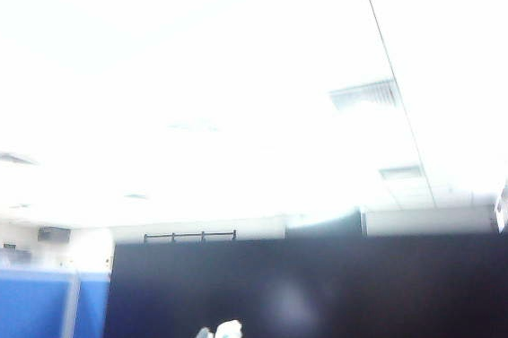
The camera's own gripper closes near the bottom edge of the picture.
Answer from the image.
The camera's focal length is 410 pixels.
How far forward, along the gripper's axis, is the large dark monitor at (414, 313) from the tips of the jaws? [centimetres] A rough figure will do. It's 24 cm.
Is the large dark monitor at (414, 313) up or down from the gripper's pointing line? The gripper should go down.
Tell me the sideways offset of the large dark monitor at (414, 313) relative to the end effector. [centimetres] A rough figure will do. Looks like 18 cm to the right.
